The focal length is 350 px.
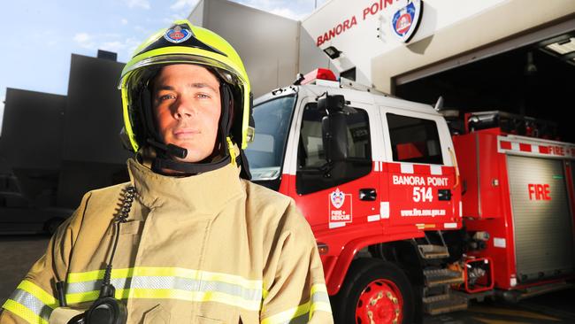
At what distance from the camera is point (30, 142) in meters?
14.0

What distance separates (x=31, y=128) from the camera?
14.1m

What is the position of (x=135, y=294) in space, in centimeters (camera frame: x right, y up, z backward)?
(-42, -37, -98)

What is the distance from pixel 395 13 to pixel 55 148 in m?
14.2

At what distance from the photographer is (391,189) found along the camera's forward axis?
10.7 ft

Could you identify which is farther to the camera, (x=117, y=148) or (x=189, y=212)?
(x=117, y=148)

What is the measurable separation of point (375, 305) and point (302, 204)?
44.4 inches

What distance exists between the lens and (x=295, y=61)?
361 inches

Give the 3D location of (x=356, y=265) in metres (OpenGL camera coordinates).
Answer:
(0.60, -0.88, -3.01)

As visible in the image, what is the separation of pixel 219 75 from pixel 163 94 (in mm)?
224

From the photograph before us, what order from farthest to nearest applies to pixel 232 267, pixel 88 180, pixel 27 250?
pixel 88 180
pixel 27 250
pixel 232 267

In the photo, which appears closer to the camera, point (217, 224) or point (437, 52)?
point (217, 224)

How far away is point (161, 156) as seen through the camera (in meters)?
1.19

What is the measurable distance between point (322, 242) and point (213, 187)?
6.13 ft

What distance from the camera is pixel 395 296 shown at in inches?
125

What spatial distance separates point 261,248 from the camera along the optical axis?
3.47ft

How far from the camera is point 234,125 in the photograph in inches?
58.1

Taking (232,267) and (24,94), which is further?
(24,94)

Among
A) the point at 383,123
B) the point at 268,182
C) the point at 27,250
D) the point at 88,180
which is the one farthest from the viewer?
the point at 88,180

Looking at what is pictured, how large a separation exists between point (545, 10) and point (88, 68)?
13.7 meters

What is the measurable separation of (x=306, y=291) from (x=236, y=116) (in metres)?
0.77

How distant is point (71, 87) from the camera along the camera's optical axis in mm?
12875

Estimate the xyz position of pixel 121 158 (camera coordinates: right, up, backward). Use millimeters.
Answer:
(-6152, 148, -13023)
